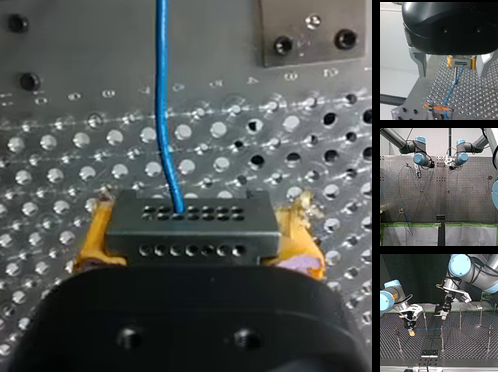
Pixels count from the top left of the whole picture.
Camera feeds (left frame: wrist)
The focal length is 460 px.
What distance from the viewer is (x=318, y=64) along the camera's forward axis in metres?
0.243

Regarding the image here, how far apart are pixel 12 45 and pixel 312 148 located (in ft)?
0.575

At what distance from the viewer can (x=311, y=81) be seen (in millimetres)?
245

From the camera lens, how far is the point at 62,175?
280 mm

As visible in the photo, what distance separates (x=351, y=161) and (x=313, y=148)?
0.022m

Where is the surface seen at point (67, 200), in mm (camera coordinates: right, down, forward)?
(-72, 9, 284)

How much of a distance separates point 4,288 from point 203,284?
260 mm

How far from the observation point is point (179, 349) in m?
0.071

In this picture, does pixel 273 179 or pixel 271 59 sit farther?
pixel 273 179

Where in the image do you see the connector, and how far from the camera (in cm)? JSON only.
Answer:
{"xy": [190, 225], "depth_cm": 12.1}

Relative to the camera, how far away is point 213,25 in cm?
24.4

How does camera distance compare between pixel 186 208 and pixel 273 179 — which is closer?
pixel 186 208

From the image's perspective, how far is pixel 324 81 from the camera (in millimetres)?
244

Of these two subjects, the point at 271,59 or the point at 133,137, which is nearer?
the point at 271,59

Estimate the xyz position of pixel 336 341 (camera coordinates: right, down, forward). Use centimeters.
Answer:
(2.4, 2.5, 7.3)

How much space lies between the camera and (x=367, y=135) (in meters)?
0.249

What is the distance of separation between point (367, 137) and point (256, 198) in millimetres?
142

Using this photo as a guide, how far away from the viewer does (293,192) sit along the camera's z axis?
26.3cm
